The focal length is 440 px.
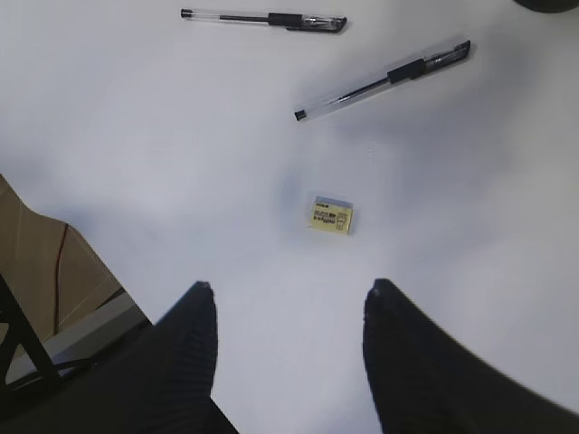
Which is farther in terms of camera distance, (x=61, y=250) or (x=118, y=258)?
(x=61, y=250)

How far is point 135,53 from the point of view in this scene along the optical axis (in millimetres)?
429

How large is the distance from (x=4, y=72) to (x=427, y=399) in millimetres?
531

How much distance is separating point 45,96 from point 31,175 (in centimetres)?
8.1

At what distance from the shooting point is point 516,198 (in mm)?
343

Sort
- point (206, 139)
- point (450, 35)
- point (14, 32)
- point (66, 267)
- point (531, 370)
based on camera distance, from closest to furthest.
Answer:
point (531, 370), point (450, 35), point (206, 139), point (14, 32), point (66, 267)

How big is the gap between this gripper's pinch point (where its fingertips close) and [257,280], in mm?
263

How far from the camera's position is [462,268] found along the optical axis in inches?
13.61

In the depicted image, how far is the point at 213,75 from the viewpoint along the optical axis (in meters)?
0.41

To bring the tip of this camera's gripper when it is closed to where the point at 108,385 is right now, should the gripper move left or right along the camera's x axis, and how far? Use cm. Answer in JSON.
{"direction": "left", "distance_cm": 2.8}

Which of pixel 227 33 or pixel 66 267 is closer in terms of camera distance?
pixel 227 33

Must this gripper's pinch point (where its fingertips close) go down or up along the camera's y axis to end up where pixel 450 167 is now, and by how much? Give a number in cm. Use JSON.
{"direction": "up", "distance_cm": 5.1}

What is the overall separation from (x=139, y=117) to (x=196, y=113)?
58 millimetres

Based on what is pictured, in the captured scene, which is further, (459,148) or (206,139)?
(206,139)

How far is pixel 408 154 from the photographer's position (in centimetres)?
36.3

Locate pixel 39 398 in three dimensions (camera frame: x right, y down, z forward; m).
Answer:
(-0.297, 0.234, 0.528)

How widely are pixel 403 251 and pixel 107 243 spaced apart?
26.7cm

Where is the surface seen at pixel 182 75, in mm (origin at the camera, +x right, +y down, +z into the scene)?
(-101, -116, 415)

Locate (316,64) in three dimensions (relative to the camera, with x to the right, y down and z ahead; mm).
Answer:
(22, -118, 387)

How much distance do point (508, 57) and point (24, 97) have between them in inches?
17.87

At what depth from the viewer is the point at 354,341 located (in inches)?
14.05

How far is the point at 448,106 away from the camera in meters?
0.36

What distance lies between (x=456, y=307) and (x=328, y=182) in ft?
0.46

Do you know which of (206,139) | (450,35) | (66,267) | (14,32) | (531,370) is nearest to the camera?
(531,370)

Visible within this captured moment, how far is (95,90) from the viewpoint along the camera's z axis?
0.43 m

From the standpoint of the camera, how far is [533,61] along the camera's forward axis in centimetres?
35.1

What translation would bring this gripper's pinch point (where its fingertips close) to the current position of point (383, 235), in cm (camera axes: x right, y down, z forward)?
(7.6, 0.3, 24.0)
